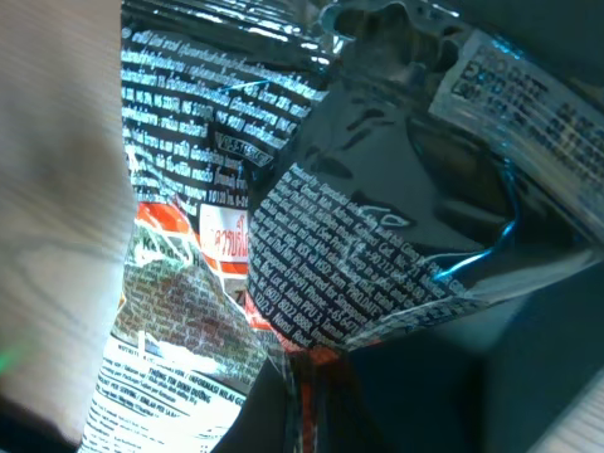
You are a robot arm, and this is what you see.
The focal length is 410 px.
The real-world distance between point (x=350, y=425) and point (x=106, y=173) is approximately 247 millimeters.
Relative to the camera, point (x=66, y=146) sits at a depth of 259 millimeters.
Comparing point (x=350, y=425) and point (x=106, y=173), the more distant object is point (x=106, y=173).
Measured from the camera, the closer of point (x=453, y=386) and point (x=20, y=312) is point (x=453, y=386).
The 3D distance between point (x=453, y=386) and point (x=22, y=248) comes to 316 millimeters.
The camera sees point (x=107, y=235) at a depth of 276 millimeters.
